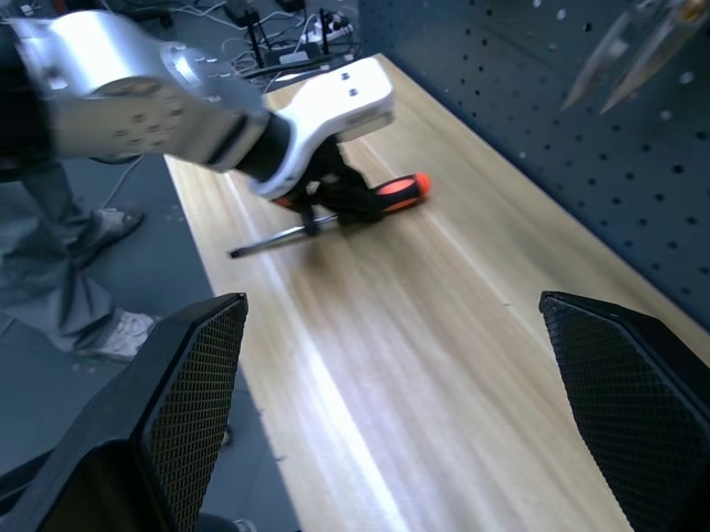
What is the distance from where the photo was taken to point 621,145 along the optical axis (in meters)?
0.31

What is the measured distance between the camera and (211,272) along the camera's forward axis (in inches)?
14.37

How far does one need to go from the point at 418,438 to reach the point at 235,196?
0.28 m

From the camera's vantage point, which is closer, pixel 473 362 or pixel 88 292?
pixel 473 362

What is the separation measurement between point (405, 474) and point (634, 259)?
246 mm

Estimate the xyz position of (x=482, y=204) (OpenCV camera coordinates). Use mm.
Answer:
(118, -53, 390)

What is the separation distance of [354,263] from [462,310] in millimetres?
95

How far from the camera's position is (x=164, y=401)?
6.2 cm

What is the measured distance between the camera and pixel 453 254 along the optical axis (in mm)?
358

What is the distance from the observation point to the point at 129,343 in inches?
42.33

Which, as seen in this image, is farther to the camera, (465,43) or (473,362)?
(465,43)

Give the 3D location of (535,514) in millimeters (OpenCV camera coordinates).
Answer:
(105, 144, 244)

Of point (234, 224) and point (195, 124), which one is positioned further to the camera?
point (234, 224)

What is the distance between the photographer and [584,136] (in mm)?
337

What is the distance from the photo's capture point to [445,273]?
13.72 inches

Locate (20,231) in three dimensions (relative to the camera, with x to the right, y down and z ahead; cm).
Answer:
(-68.8, -6.6, 89.0)

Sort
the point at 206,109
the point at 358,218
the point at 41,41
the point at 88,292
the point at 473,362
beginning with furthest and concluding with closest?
the point at 88,292 → the point at 358,218 → the point at 473,362 → the point at 206,109 → the point at 41,41

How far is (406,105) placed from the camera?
494 millimetres

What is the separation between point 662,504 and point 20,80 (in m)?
0.26

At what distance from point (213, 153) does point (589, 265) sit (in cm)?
29.6

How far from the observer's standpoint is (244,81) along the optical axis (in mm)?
282

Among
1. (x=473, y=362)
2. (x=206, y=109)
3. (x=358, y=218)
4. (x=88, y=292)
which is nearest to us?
(x=206, y=109)

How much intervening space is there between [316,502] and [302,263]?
0.597 ft
